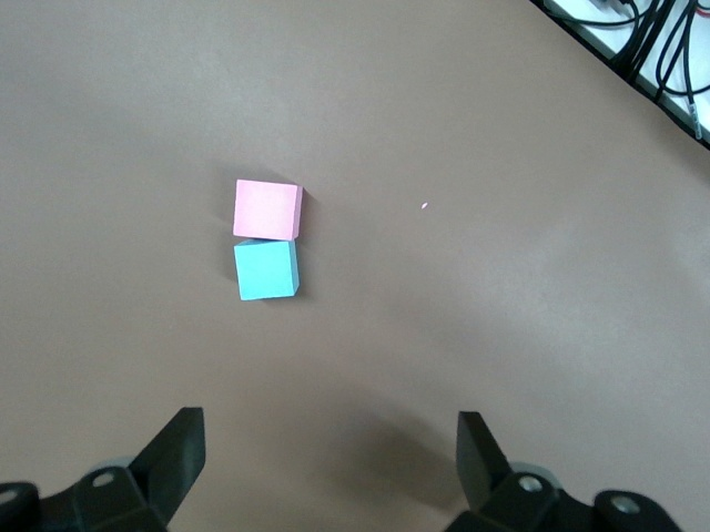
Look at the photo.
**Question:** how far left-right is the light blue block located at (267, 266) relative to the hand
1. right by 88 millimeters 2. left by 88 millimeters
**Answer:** 2

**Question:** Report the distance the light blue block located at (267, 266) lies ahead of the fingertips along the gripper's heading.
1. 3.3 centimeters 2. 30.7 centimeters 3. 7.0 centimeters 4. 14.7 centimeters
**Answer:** 2

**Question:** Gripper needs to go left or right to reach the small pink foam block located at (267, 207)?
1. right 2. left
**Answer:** 2

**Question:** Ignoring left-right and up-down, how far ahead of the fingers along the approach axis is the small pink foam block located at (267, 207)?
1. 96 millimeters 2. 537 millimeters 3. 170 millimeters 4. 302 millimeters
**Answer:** 4

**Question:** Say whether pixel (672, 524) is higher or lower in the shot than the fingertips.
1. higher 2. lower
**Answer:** 2

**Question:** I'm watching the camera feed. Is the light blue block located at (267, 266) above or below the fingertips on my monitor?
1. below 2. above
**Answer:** 2

